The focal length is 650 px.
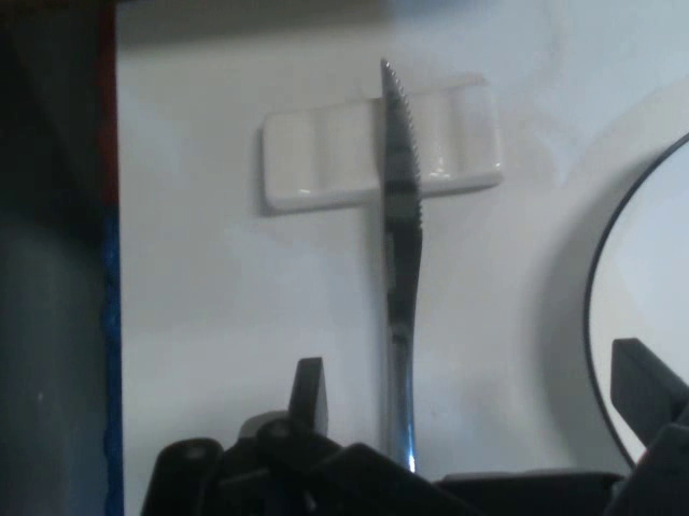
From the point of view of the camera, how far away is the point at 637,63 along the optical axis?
0.276 meters

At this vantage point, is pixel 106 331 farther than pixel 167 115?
Yes

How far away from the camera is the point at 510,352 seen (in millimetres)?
277

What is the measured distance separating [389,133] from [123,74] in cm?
13.1

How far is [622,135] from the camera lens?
27.5cm

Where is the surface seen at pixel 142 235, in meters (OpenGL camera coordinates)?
(-0.092, 0.010, -0.298)

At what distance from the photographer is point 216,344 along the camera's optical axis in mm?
291

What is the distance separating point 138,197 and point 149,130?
0.031 meters

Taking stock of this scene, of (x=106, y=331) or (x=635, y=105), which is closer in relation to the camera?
(x=635, y=105)

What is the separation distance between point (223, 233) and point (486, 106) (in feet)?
0.415

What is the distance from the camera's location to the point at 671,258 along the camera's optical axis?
0.266m

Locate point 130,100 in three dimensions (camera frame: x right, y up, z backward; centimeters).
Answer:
(-9.9, 7.3, -30.4)

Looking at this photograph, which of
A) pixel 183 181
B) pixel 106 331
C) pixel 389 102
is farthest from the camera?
pixel 106 331

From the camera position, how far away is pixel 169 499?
0.108m

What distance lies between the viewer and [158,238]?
298mm

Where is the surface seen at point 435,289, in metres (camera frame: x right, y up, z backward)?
(0.039, -0.014, -0.282)

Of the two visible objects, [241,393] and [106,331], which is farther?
[106,331]

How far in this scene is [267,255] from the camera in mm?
291

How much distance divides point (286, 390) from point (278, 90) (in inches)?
5.32

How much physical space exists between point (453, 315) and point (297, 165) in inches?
3.66

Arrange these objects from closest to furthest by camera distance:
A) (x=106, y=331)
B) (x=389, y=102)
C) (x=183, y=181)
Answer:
(x=389, y=102) < (x=183, y=181) < (x=106, y=331)

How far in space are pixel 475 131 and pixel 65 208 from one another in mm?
449

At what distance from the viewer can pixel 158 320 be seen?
295 millimetres
